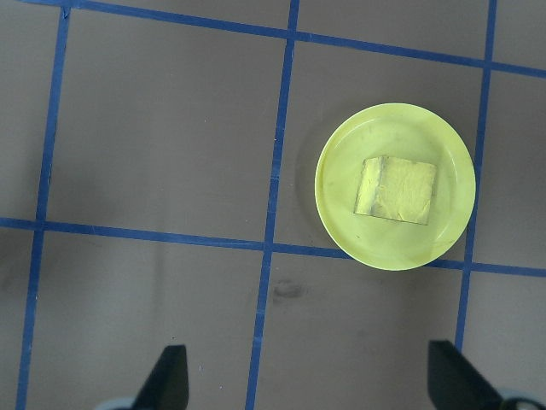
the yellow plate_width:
183 millimetres
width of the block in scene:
74 millimetres
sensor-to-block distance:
391 millimetres
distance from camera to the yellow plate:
451 millimetres
